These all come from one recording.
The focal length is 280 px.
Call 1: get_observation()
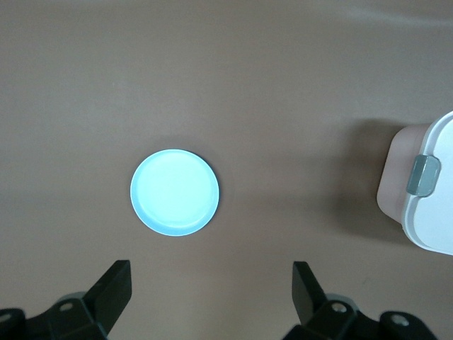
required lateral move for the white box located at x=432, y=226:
Right
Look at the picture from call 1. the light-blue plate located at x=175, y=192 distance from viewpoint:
590 millimeters
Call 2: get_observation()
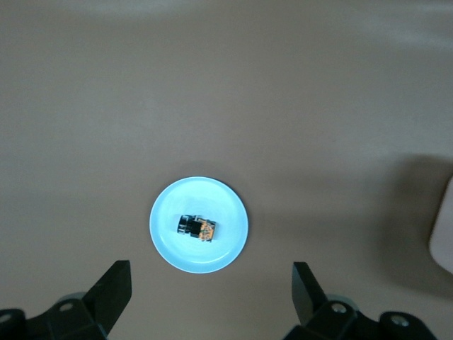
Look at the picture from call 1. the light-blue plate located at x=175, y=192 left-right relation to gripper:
Left
